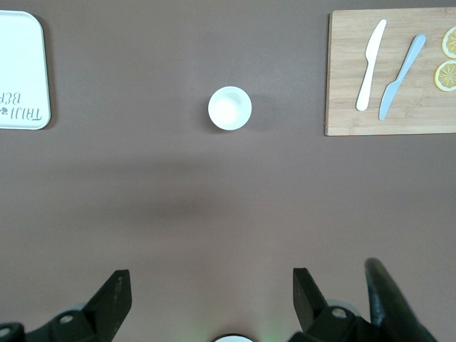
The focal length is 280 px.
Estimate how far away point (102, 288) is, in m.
0.13
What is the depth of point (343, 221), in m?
0.62
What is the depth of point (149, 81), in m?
0.56
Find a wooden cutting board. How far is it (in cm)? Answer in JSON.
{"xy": [422, 110], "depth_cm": 56.0}
